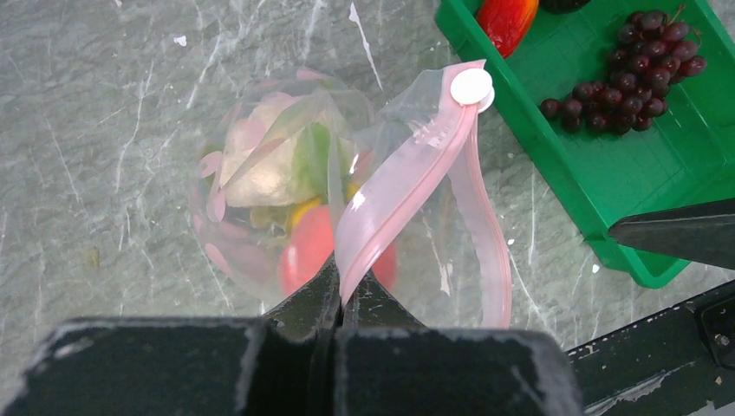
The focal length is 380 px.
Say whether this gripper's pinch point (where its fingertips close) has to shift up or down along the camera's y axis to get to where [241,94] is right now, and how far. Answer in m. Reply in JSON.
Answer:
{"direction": "up", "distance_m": 0.134}

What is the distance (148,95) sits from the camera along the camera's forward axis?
14.20 inches

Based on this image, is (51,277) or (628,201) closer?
(51,277)

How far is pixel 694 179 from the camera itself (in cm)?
44.5

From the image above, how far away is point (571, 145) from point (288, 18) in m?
0.341

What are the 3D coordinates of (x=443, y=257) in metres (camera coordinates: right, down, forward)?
(0.080, 0.050, 0.392)

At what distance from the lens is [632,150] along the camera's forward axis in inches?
17.12

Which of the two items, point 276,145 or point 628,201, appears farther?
point 628,201

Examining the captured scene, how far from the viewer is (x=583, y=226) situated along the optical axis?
0.400 meters

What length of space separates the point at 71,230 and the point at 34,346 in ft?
0.348

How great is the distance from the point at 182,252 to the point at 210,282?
0.038 meters

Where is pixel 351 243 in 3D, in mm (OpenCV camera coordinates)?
(-4, 10, 107)

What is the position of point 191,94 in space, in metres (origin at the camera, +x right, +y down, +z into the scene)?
(-0.173, -0.115, 0.367)

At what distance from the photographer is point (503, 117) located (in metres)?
0.409

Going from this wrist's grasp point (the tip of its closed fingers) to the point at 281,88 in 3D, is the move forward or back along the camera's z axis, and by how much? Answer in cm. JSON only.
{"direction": "forward", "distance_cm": 21.9}

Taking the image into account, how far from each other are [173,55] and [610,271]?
0.519 m

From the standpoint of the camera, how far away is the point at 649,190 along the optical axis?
0.435 m

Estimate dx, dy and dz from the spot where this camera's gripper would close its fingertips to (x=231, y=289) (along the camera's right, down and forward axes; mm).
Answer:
(-123, 58, 210)

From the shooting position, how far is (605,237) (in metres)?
0.365

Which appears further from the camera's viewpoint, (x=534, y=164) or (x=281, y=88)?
(x=534, y=164)

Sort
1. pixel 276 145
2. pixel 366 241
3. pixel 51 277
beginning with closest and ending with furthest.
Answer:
1. pixel 366 241
2. pixel 276 145
3. pixel 51 277

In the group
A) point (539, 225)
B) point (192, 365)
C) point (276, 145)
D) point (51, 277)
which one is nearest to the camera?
point (192, 365)

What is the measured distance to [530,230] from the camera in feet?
1.341

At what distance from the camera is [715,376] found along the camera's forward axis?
42.6cm

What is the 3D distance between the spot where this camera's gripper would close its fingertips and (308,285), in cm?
4.9

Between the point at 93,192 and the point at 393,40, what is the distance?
1.101ft

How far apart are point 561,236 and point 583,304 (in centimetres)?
8.0
